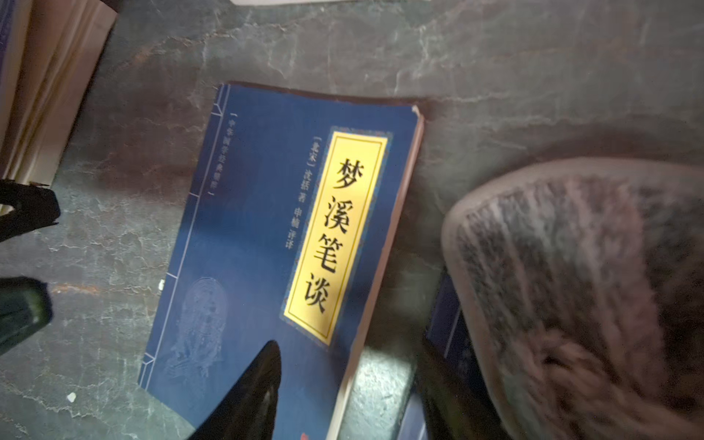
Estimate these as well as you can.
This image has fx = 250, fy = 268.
how far to the book at <301, 178> from the fingertips
Measure in metres. Looks like 0.09 meters.
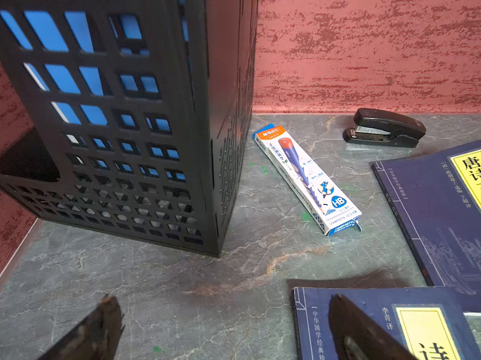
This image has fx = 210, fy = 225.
how far to the book at <456, 193> from the fingertips
Measure in metres. Looks like 0.33 meters.
